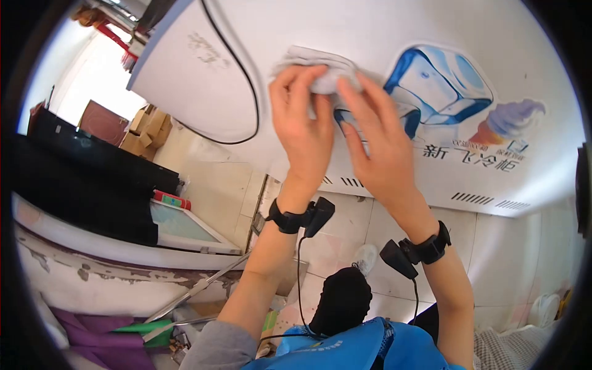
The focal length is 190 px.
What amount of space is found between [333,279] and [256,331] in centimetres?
22.0

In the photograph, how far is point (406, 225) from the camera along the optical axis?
20.8 centimetres

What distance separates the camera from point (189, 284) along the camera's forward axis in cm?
58.9

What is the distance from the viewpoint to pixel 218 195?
130.7cm

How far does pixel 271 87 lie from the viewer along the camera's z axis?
0.594 feet

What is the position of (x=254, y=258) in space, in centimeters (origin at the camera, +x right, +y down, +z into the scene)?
(-7.8, 11.4, 29.9)

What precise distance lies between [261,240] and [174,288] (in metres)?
0.523

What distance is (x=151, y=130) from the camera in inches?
73.64

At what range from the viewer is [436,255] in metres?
0.188

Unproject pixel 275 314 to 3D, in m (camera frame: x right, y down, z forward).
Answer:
(-0.127, 0.608, 0.784)

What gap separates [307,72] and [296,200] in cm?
16.5

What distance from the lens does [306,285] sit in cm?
81.3

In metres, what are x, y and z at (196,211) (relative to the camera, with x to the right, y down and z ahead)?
(-0.871, 0.173, 1.399)

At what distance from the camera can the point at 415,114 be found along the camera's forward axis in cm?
22.2

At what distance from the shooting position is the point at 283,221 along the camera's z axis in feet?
0.883
